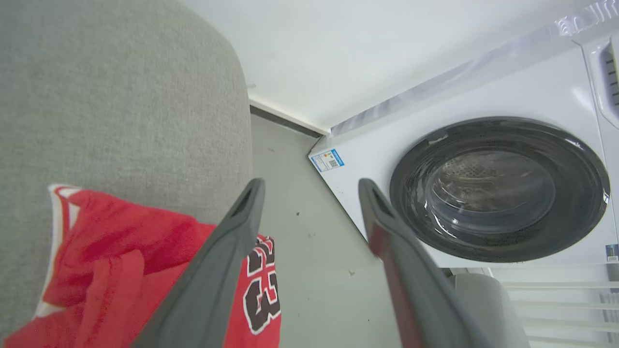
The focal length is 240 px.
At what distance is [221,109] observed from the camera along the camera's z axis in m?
0.219

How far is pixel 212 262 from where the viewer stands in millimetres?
66

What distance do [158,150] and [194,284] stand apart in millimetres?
142

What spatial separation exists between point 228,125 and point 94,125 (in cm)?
10.0

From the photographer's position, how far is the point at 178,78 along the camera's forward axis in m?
0.191

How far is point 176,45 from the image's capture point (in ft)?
0.643

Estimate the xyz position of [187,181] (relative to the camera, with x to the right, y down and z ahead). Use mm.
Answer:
(-93, 7, 182)

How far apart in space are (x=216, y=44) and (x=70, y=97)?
0.137m

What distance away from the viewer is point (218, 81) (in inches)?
8.80

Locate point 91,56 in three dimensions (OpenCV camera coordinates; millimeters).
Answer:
(-141, -76, 146)

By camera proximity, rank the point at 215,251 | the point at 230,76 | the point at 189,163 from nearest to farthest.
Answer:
the point at 215,251 < the point at 189,163 < the point at 230,76

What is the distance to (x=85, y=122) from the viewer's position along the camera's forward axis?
139 millimetres

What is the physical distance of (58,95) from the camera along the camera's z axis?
13.1cm

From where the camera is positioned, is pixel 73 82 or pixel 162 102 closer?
pixel 73 82

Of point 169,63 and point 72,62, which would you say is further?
point 169,63

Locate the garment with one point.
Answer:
(121, 270)

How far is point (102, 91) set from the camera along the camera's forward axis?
0.148 m

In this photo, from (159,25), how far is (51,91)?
0.098 metres

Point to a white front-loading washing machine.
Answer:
[498, 188]
